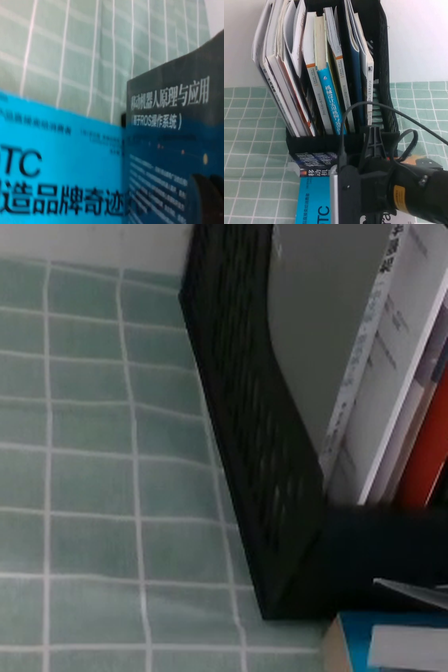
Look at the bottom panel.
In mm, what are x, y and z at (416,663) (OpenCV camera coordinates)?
(94, 105, 476)

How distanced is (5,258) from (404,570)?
1.124ft

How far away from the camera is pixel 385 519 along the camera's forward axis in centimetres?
45.5

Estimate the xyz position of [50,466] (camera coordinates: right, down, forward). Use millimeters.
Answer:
(-97, 10, 545)

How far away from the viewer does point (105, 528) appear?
0.525 m

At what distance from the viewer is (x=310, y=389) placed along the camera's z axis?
458 millimetres

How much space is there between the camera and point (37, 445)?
0.552m

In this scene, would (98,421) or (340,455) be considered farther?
(98,421)

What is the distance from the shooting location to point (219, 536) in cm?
54.1

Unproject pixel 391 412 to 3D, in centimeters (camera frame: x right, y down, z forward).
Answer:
(7.2, -1.5, 41.1)

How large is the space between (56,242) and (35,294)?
0.040 meters

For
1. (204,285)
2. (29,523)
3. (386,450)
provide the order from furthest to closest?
(204,285), (29,523), (386,450)

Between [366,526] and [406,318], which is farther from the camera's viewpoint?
[366,526]

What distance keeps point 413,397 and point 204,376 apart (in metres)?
0.220

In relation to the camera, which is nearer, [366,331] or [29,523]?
[366,331]

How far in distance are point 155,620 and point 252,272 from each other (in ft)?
0.628

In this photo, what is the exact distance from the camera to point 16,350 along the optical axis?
60.2 centimetres

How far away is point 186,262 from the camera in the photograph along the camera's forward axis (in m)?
0.666

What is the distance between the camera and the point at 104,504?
0.535 metres

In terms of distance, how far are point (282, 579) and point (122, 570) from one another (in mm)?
84

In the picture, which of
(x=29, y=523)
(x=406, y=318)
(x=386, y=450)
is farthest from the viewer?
(x=29, y=523)

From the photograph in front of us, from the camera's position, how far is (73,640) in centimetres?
47.3

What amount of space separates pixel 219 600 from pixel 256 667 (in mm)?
43
